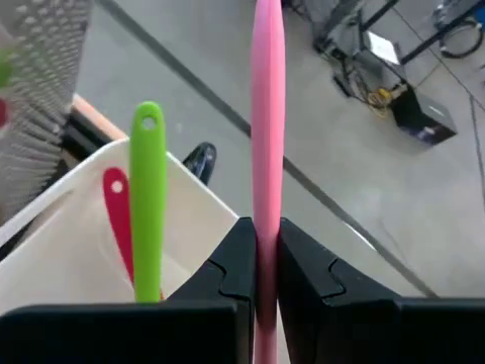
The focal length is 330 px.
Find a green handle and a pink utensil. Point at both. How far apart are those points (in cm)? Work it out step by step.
Green handle: pixel (149, 167), depth: about 15.9 cm
Pink utensil: pixel (267, 47), depth: about 9.4 cm
Difference in the image plane: about 6.0 cm
Depth difference = 15.9 - 9.4 = 6.5 cm
Straight-line distance = sqrt(difference in the image plane^2 + depth difference^2) = sqrt(6.0^2 + 6.5^2) = 8.8 cm
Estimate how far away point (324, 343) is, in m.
0.06
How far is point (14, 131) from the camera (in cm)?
11.6
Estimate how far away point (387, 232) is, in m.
1.91
